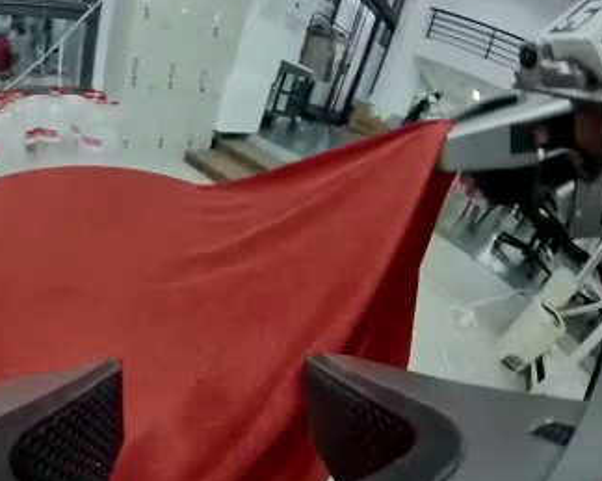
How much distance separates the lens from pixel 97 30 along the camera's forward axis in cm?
139.5

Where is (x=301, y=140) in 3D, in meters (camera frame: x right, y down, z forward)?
(0.040, -1.085, 2.982)

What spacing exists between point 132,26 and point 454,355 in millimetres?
2521

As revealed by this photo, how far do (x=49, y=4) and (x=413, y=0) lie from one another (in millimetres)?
6617

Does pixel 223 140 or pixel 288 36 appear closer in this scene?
pixel 223 140

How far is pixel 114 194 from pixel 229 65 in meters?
2.092

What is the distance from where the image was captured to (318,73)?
324.2 centimetres

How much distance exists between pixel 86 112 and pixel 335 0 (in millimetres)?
3930

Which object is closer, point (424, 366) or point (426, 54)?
point (424, 366)

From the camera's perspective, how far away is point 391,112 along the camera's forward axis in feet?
19.618

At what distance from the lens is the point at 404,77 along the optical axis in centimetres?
577.9

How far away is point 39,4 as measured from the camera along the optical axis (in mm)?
978

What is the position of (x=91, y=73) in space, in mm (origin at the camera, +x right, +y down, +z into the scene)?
(-1547, -1340, 1553)

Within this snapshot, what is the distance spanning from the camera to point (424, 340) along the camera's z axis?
1397mm

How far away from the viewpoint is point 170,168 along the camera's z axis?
1.890 m

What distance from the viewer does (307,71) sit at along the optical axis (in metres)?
2.793

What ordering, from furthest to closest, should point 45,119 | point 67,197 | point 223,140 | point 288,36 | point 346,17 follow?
point 346,17 > point 288,36 > point 223,140 > point 45,119 > point 67,197

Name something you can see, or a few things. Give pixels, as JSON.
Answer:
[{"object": "cloth", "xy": [97, 286]}]
